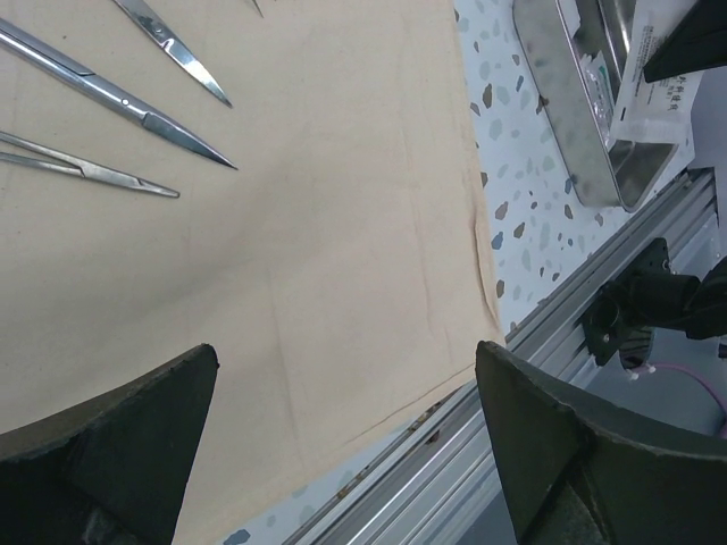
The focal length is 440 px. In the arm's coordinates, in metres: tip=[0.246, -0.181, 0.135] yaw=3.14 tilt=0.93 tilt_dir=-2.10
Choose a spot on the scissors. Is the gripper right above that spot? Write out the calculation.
Scissors: at (76, 167)
Where the gripper would land: (232, 306)
Offset right in the image ≈ -0.071 m
Offset up in the image ≈ 0.070 m
Image right, in the arm's axes = (cos(yaw), sin(yaw)) = (cos(3.14), sin(3.14)) = (-1.000, 0.002)
Image up, in the arm's axes = (-sin(yaw), cos(yaw)) = (-0.002, -1.000)
Move = offset right × image right + offset up × image up = -0.071 × (-1.000, 0.002) + 0.070 × (-0.002, -1.000) = (0.071, -0.070) m
Goal = tip + move = (0.246, -0.181) + (0.071, -0.070) = (0.317, -0.251) m
Distance to move = √(0.071² + (-0.070)²) = 0.100 m
Lined up (within 0.02 m)? 0.100 ≥ 0.02, so no
